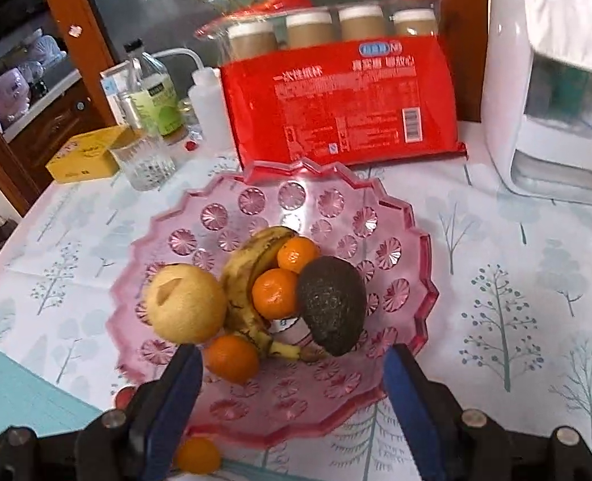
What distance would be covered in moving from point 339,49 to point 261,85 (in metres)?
0.098

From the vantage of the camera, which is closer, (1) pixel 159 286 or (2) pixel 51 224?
(1) pixel 159 286

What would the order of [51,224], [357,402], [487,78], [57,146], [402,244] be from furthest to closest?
[57,146] → [51,224] → [487,78] → [402,244] → [357,402]

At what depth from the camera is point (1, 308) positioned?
15.43 inches

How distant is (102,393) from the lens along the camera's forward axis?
28.9 centimetres

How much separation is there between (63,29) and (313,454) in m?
0.830

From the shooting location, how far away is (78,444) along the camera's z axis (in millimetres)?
57

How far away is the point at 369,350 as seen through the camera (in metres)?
0.247

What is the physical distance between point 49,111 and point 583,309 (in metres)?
1.768

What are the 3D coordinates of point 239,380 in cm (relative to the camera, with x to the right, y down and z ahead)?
(-4.3, 10.7, 24.8)

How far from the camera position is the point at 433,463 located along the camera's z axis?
0.065 m

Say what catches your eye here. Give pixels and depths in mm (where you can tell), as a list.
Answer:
- dark avocado (330, 305): 253 mm
- pink glass plate (269, 208)

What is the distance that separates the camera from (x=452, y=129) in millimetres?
394

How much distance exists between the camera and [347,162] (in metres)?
0.412

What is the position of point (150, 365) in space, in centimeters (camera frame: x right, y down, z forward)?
(-11.6, 9.8, 24.6)

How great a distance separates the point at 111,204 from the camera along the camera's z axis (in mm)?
492

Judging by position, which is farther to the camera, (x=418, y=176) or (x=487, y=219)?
(x=418, y=176)
